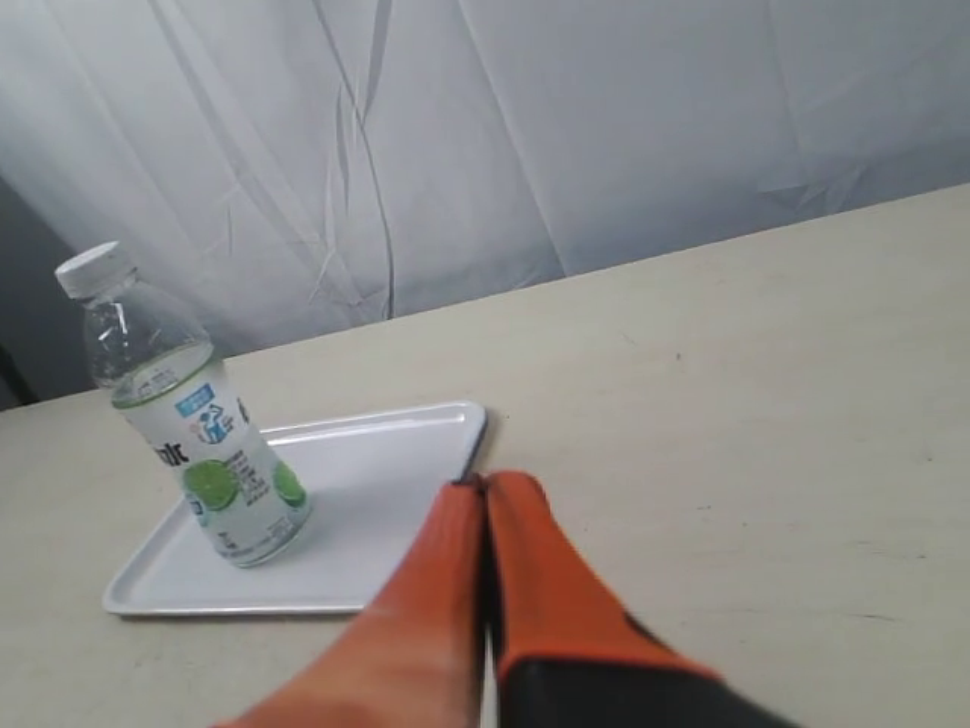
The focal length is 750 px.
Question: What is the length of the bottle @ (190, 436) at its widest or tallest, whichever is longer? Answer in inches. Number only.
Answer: 9.0

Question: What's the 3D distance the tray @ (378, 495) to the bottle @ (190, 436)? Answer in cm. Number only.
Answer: 13.6

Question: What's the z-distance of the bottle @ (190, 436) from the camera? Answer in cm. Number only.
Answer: 46.7

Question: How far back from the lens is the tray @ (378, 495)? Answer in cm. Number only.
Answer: 53.4

